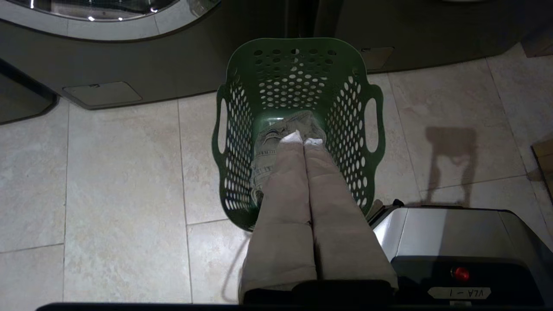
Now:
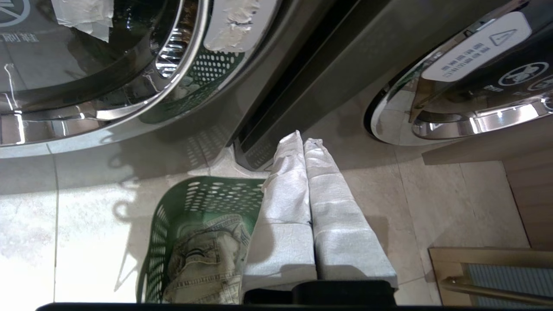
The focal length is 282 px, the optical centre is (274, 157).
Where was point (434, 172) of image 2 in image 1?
[544, 64]
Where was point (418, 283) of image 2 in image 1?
[517, 181]
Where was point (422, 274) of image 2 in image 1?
[523, 172]
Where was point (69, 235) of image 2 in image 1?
[186, 129]
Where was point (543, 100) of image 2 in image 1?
out of view
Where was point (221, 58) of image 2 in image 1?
out of view
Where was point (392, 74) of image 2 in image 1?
out of view
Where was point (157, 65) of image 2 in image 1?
out of view
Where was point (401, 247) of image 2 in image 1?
[491, 143]
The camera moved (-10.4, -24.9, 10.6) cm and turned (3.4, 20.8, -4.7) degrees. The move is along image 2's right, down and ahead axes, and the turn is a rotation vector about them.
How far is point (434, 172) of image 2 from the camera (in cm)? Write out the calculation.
In image 1: (544, 64)
Lens distortion: small
Without the rotation = (544, 64) rotated by (-3.4, -20.8, 4.7) degrees = (396, 114)
Disparity in y = 114 - 172 = -58 px
Pixels from centre = 114 - 157 = -43 px
Depth = (focal length * move down - pixels from centre * move ahead) / disparity = (282 * (-24.9) - (-43) * 10.6) / (-58) = (-7021.8 - (-455.8)) / (-58) = -6566 / (-58) = 113.2 cm
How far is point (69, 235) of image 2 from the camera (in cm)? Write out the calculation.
In image 1: (186, 129)
Lens distortion: small
Without the rotation = (186, 129) rotated by (-3.4, -20.8, 4.7) degrees = (56, 129)
Disparity in y = 129 - 235 = -106 px
Pixels from centre = 129 - 157 = -28 px
Depth = (focal length * move down - pixels from centre * move ahead) / disparity = (282 * (-24.9) - (-28) * 10.6) / (-106) = (-7021.8 - (-296.8)) / (-106) = -6725 / (-106) = 63.4 cm
